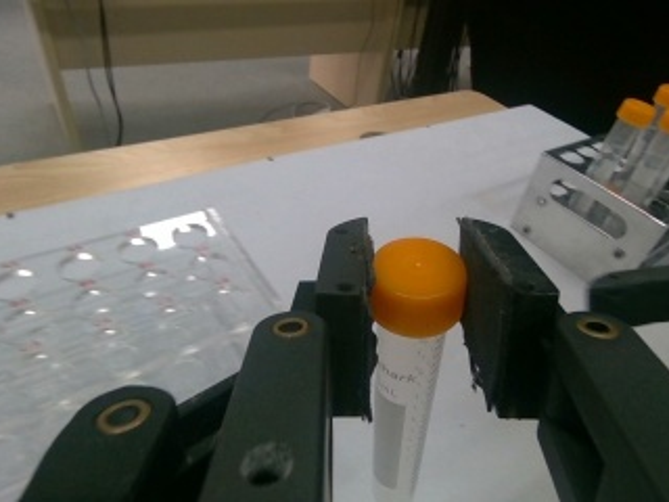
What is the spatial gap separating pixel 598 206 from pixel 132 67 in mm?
2322

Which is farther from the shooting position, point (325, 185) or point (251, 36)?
point (251, 36)

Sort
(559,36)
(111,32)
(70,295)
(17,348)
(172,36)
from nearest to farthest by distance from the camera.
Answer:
(17,348)
(70,295)
(559,36)
(111,32)
(172,36)

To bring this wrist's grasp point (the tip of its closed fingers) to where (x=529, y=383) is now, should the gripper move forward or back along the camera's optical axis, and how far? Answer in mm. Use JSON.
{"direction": "back", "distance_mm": 32}

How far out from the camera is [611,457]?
5.1 centimetres

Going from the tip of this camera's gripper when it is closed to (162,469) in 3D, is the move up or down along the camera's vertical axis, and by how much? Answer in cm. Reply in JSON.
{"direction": "down", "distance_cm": 2.4}

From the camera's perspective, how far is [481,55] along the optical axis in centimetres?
141.5

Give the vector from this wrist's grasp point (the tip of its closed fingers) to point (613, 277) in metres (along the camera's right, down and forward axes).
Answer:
(0.091, 0.008, 0.059)

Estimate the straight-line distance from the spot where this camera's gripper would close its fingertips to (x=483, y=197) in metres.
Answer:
0.33

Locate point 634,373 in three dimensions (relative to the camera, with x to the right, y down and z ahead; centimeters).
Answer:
(4.0, 1.6, 5.8)

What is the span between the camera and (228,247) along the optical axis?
0.729ft

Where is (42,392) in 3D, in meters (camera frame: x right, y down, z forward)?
(-0.100, 0.048, 0.162)

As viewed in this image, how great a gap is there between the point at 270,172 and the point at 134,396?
1.166 ft

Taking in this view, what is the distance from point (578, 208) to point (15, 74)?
7.776ft

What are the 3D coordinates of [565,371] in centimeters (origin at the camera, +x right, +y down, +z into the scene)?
(3.5, 1.8, 6.6)

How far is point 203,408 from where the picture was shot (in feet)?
0.23

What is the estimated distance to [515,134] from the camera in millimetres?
530

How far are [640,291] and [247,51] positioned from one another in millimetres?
1586

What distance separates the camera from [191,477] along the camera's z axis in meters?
0.06

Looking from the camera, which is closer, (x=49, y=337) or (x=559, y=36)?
(x=49, y=337)

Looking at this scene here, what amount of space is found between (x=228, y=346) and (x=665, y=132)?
0.31 m

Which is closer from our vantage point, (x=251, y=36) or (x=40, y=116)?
(x=251, y=36)

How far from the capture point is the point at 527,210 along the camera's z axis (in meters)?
0.37

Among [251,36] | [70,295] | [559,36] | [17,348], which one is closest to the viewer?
[17,348]

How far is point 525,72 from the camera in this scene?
50.07 inches

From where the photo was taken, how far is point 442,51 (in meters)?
1.47

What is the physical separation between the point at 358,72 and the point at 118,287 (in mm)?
1929
